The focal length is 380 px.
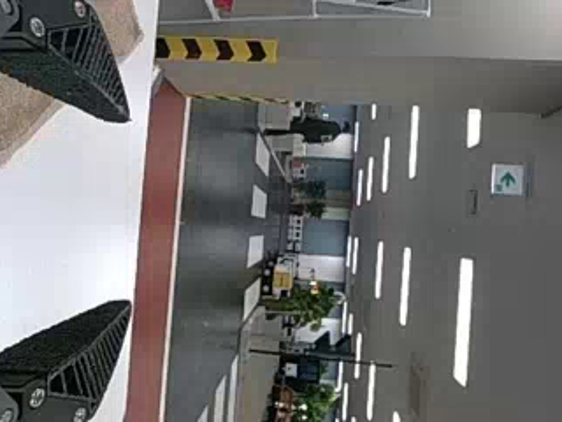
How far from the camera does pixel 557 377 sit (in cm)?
242.3

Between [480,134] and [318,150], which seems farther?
[318,150]

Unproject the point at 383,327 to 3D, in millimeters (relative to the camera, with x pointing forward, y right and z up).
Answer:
(7675, 2060, -2350)

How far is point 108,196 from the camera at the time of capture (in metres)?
0.494

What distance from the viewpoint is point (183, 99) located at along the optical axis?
3073 mm

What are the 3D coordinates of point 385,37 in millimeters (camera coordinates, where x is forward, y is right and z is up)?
(2082, 572, 949)

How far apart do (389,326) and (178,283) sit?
5165 mm

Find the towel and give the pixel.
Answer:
(6,113)

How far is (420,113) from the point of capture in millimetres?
6235

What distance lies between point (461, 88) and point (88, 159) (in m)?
2.514

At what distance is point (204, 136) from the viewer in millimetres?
3701

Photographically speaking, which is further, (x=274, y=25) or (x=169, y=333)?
(x=169, y=333)

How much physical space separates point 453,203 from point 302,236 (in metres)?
9.564

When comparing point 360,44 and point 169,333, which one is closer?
point 360,44

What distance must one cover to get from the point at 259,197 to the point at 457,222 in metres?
4.020

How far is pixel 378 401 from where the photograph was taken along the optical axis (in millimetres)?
7492

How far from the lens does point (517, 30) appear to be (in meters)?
2.015

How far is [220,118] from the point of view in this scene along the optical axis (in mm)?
4255
